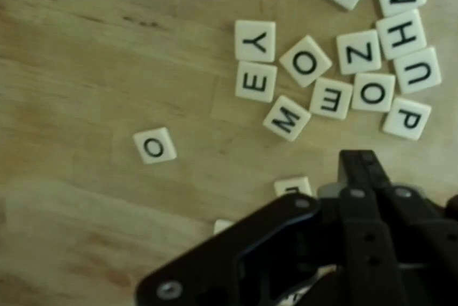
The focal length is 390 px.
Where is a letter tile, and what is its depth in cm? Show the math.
Location: (356, 52)
Edges: (338, 55), (379, 49)
Size in the image = sqrt((379 - 338)**2 + (55 - 49)**2) = 41 px
True size ~ 1.9 cm
Distance from the camera = focal length * true size / size in the image = 390 * 1.9 / 41 = 18.1 cm
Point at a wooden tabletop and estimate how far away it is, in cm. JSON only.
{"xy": [55, 82], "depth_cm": 20.9}
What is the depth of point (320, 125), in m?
0.204
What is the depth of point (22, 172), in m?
0.236
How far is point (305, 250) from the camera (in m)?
0.122
